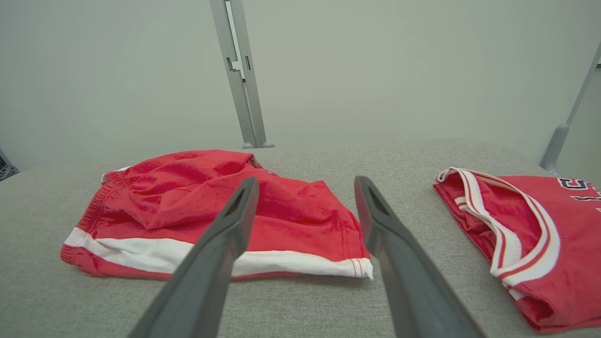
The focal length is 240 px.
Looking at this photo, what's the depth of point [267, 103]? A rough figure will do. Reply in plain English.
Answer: Around 73 centimeters.
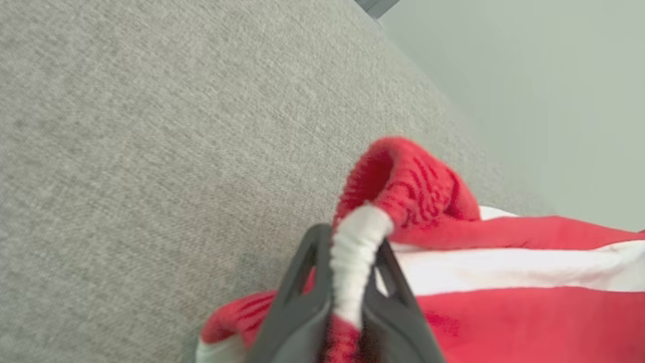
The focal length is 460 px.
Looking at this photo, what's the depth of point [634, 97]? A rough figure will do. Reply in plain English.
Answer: Around 65 centimeters.
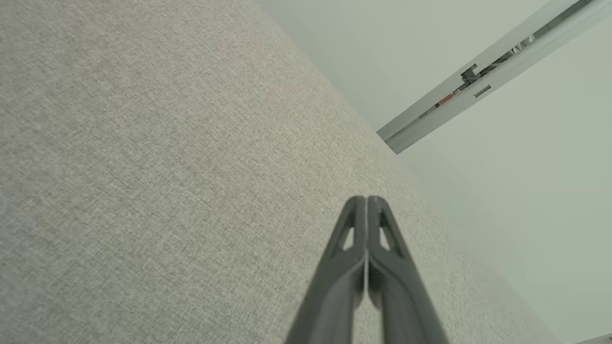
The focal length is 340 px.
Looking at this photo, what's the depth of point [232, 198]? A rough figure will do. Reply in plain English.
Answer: Around 21 centimeters.
